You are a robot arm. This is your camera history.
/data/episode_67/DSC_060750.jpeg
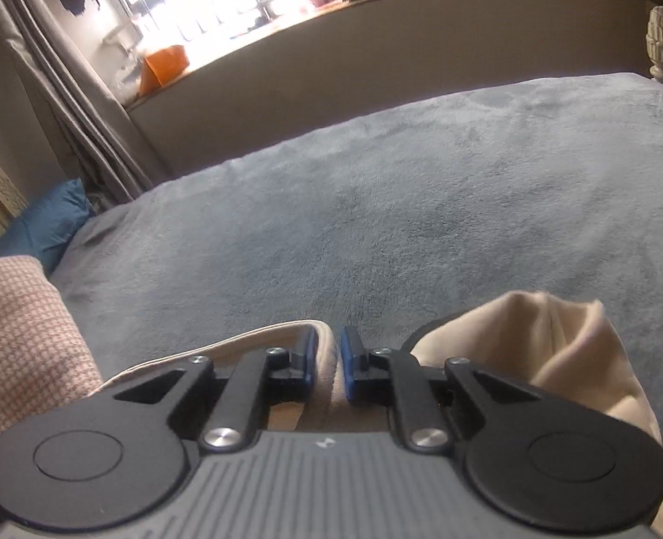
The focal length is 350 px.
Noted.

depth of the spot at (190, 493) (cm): 4.4
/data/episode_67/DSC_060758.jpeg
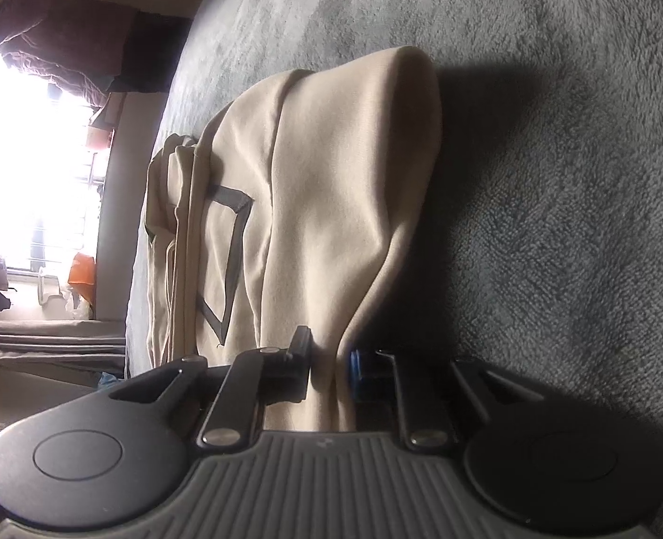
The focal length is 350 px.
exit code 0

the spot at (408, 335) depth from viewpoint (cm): 13.4
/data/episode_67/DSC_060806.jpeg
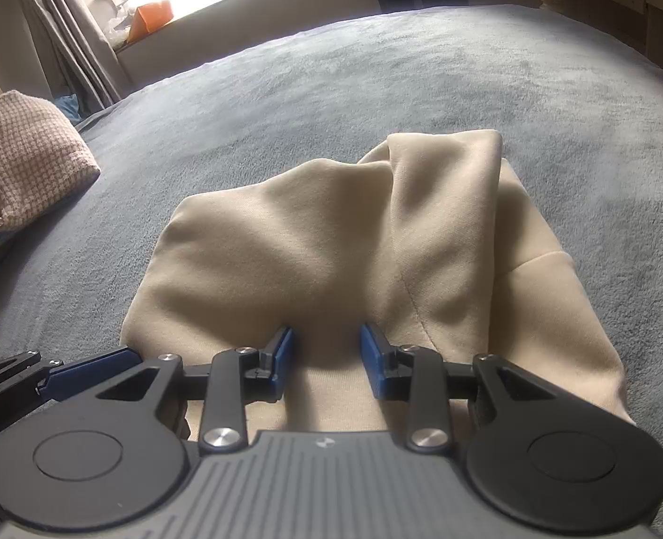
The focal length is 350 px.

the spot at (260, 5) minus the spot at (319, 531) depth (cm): 110.9
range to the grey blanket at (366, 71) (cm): 43.1
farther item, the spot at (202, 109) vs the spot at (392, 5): spot at (392, 5)
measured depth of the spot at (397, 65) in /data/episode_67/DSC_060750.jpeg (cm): 106.2
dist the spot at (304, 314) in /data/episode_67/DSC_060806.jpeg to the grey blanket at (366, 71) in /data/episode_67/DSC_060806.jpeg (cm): 40.5
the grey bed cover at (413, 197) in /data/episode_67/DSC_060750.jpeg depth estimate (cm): 39.4
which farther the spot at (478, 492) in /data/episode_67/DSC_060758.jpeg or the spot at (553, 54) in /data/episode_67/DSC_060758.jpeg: spot at (553, 54) in /data/episode_67/DSC_060758.jpeg
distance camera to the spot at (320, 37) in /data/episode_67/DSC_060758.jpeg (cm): 20.3
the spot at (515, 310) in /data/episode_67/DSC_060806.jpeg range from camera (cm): 14.1
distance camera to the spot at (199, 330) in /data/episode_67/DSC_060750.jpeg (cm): 38.3
